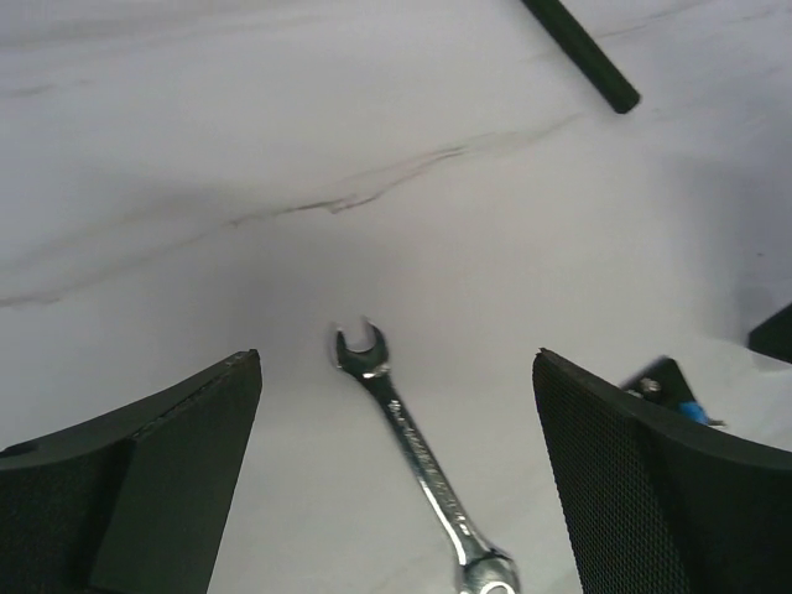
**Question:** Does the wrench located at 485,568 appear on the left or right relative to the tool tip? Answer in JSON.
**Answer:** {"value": "right"}

